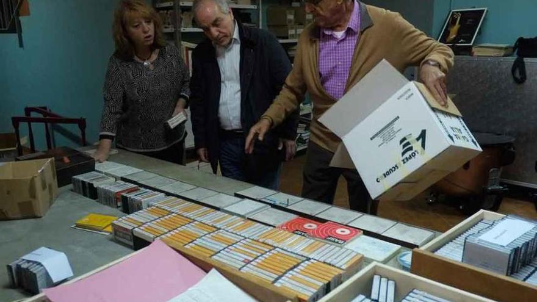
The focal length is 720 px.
The box flap at (363, 98) — real length?
A: 0.4m
B: 0.5m
C: 1.3m
D: 0.8m
A
For a 0.24m opening, is the patterned black and white blouse at (143, 100) narrow enough?
A: Yes
B: No
B
